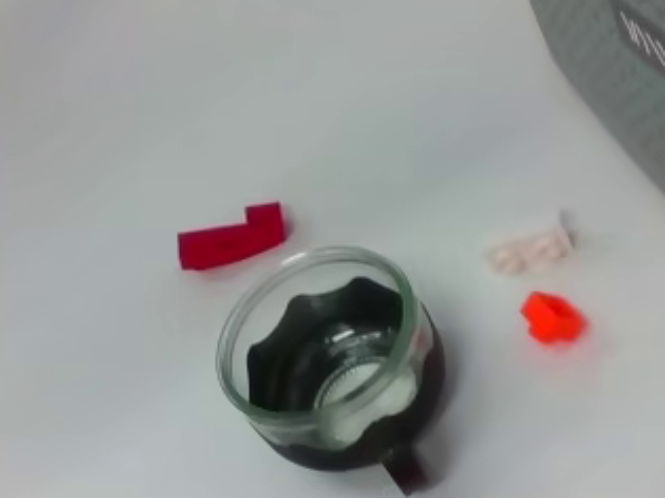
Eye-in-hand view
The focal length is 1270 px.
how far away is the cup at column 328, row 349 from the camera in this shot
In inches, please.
19.0 in
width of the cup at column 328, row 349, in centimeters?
8.3 cm
